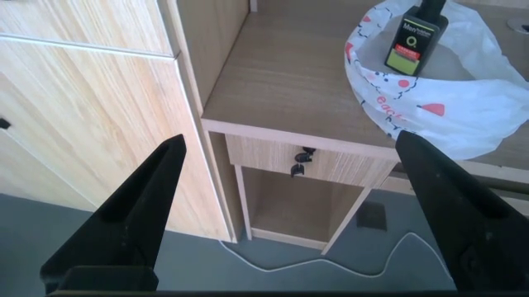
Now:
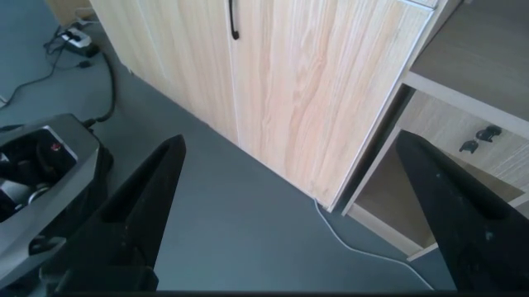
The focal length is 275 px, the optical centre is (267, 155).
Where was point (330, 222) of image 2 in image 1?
[239, 253]
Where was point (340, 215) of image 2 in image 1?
[248, 241]
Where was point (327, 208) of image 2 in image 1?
[231, 241]
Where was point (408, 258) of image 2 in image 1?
[322, 252]
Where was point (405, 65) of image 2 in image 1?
[193, 115]
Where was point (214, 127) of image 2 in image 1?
[73, 207]
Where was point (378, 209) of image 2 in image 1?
[276, 222]
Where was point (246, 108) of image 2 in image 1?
[86, 184]
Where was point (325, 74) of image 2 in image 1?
[129, 139]
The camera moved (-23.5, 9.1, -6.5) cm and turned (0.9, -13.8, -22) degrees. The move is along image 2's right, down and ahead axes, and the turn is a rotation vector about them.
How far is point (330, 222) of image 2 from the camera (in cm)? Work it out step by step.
In image 1: (239, 253)
Lens distortion: small
Corrected for the turn = (239, 253) rotated by (-0.9, 13.8, 22) degrees = (268, 252)
Shift in x = 268 - 330 = -62 px
Pixels from centre = 268 - 267 = 1 px
Depth = (focal length · move right - pixels from centre · move ahead) / shift = (275 · (-23.5) - 1 · (-6.5)) / (-62) = (-6462.5 - (-6.5)) / (-62) = -6456 / (-62) = 104.1 cm
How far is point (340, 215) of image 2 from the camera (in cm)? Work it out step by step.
In image 1: (248, 241)
Lens distortion: small
Corrected for the turn = (248, 241) rotated by (-0.9, 13.8, 22) degrees = (281, 245)
Shift in x = 281 - 340 = -59 px
Pixels from centre = 281 - 267 = 14 px
Depth = (focal length · move right - pixels from centre · move ahead) / shift = (275 · (-23.5) - 14 · (-6.5)) / (-59) = (-6462.5 - (-91)) / (-59) = -6371.5 / (-59) = 108.0 cm
